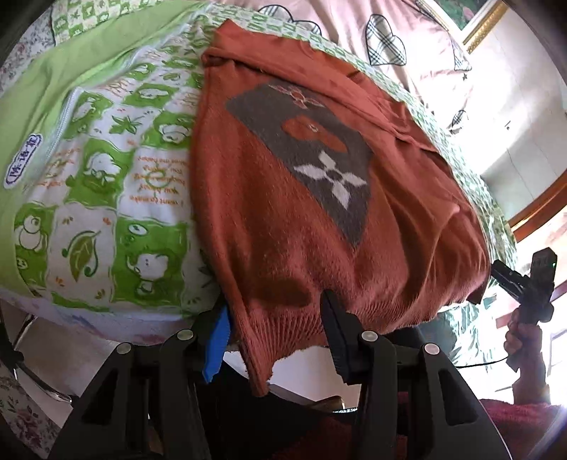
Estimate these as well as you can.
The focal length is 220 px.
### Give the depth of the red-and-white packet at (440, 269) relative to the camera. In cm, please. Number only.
Not visible

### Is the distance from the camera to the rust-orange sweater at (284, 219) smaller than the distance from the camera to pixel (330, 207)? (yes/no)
Yes

